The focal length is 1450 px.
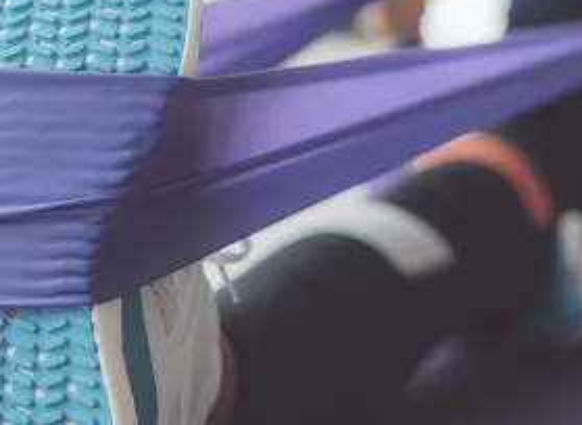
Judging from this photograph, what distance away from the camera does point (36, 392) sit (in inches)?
22.4

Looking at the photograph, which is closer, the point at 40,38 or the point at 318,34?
the point at 40,38

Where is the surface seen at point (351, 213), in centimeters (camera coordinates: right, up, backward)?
(4, 0, -99)

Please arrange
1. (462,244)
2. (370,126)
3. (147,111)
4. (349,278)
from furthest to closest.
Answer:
(462,244), (349,278), (370,126), (147,111)

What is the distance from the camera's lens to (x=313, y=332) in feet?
2.68

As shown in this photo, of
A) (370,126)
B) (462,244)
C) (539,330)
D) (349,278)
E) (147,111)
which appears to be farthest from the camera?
(539,330)

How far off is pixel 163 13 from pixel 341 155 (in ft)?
0.43

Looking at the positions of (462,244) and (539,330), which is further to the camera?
(539,330)

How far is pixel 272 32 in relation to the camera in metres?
0.83

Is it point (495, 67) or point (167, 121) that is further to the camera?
point (495, 67)

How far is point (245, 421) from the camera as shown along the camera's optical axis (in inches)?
29.7

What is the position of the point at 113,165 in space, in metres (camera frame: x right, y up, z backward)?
(-0.07, 0.02, -0.56)

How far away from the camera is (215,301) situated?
722 millimetres

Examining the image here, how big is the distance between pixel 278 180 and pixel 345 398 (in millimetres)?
257

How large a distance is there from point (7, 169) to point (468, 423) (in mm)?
505

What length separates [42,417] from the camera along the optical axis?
0.57 m

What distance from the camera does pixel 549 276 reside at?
4.05ft

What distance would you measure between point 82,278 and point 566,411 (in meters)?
0.56

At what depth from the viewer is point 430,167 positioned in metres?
1.17

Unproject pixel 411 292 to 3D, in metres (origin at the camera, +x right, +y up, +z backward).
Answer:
(0.08, -0.05, -0.94)

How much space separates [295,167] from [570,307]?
666mm

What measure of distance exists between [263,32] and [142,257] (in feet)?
0.90

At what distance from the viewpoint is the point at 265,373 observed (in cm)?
77
